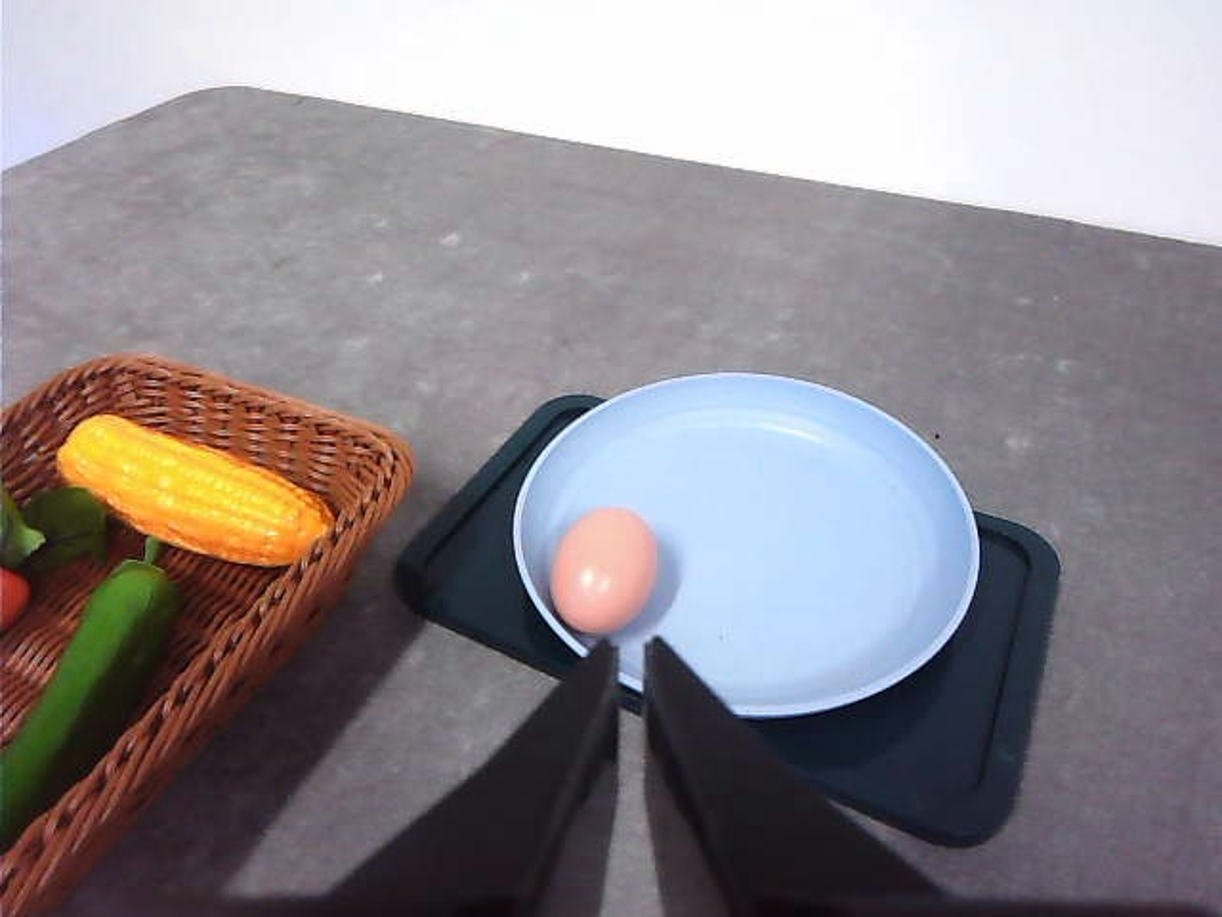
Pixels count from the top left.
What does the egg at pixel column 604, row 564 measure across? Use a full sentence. The width of the egg at pixel column 604, row 564 is 1.6in.
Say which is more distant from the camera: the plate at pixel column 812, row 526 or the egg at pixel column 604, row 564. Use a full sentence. Of the plate at pixel column 812, row 526 and the egg at pixel column 604, row 564, the one farther from the camera is the plate.
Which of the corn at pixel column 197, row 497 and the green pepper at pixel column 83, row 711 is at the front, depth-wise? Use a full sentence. Of the corn at pixel column 197, row 497 and the green pepper at pixel column 83, row 711, the one in front from the camera's view is the green pepper.
